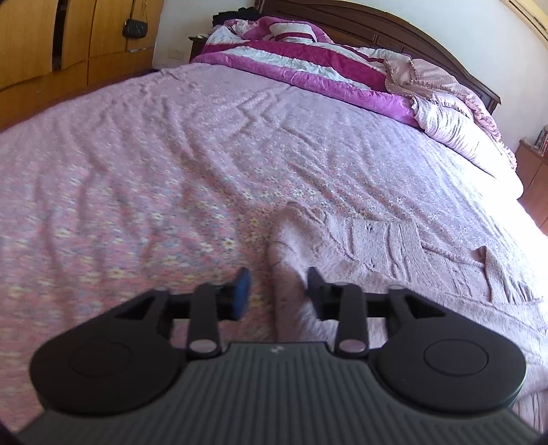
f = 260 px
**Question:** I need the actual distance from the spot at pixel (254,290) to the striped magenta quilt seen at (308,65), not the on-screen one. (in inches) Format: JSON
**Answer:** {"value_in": 54.0}

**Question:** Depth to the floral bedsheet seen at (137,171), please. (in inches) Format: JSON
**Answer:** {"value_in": 9.9}

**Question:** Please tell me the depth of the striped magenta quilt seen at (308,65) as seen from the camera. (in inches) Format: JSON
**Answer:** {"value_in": 48.5}

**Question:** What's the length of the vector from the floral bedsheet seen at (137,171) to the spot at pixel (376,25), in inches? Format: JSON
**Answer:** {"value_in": 78.7}

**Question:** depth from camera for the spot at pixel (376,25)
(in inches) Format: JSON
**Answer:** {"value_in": 56.3}

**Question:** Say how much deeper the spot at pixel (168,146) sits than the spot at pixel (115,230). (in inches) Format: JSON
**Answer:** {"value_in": 5.2}

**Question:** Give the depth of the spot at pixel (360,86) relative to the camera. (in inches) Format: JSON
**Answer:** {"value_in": 46.4}

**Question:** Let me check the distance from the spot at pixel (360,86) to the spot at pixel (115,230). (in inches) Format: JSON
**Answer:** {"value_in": 52.4}

